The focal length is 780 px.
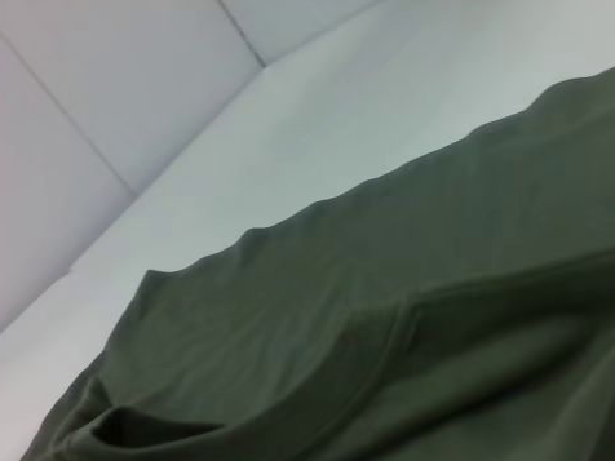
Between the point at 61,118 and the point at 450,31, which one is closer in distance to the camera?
the point at 450,31

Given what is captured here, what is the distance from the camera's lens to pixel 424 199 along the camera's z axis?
0.52 meters

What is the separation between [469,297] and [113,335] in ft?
1.32

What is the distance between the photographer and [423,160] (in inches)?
23.09

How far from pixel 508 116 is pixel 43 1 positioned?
2.782ft

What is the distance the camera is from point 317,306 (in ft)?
1.57

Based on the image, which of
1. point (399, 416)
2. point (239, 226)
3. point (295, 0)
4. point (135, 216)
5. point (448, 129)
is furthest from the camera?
point (295, 0)

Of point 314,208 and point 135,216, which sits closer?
point 314,208

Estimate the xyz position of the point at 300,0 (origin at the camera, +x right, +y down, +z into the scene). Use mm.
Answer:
(-11, -383, 1331)

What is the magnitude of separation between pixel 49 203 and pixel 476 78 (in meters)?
0.67

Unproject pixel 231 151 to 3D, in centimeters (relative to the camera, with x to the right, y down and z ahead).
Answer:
(-10.1, -10.6, 106.6)

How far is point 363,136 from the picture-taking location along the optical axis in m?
0.75

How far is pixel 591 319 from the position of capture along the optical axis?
1.063 ft

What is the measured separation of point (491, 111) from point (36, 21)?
800 mm

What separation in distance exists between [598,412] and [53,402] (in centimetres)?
50.4

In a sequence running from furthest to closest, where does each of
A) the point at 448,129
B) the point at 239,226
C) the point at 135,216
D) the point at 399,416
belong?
the point at 135,216 → the point at 239,226 → the point at 448,129 → the point at 399,416

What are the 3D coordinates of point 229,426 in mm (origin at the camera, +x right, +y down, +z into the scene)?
(-39, 97, 388)

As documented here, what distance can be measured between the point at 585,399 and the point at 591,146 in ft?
0.66

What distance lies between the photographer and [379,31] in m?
1.11

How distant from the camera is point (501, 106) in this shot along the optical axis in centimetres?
59.4

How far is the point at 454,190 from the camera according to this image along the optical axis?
505 millimetres

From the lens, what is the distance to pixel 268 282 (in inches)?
22.35

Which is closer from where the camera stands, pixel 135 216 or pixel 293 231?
pixel 293 231
